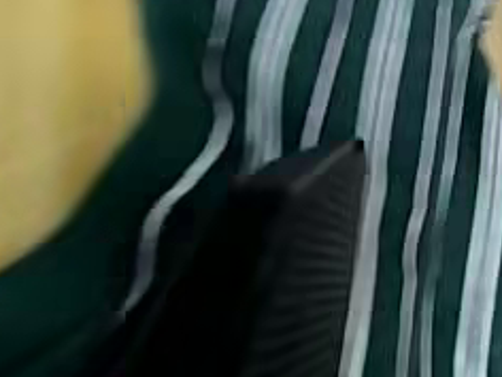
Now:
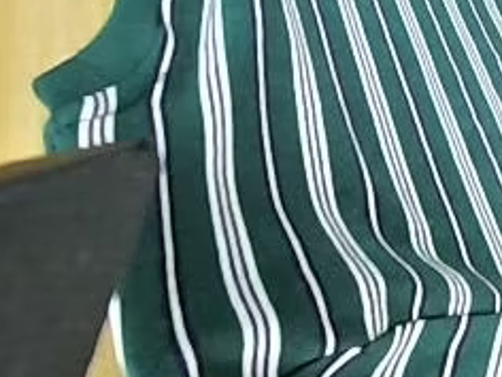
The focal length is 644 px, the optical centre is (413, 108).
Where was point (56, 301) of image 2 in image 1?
on the gripper
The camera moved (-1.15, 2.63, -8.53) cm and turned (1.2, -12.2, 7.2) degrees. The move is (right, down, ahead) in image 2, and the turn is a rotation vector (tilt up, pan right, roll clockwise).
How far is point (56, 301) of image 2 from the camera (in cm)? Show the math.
Match in image 1: it moves with the camera, so can't triangulate
Estimated depth ≈ 6.6 cm
